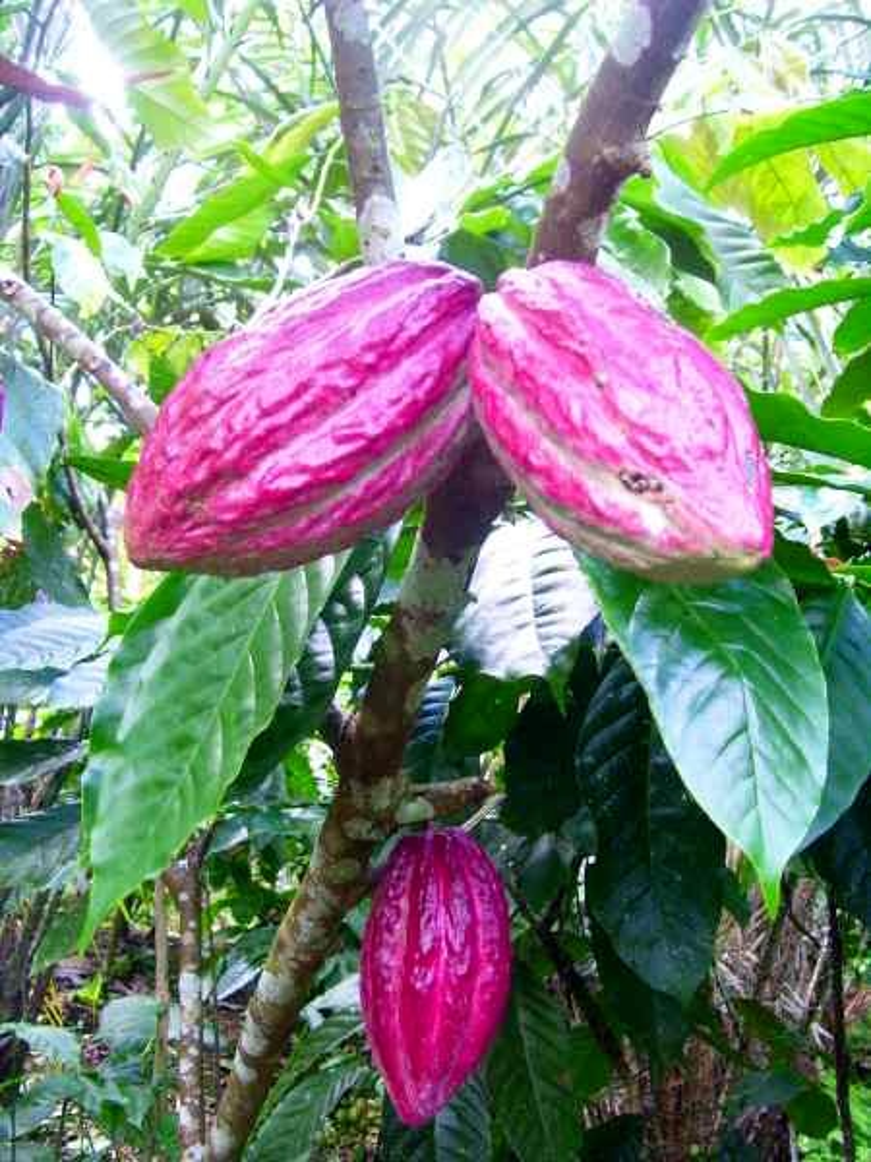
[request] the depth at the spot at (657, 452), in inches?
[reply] Roughly 26.6 inches.
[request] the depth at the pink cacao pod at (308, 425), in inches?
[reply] Roughly 28.6 inches.
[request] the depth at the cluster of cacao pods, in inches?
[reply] Roughly 28.8 inches.
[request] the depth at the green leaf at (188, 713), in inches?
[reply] Roughly 33.4 inches.
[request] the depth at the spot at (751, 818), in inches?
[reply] Roughly 29.7 inches.
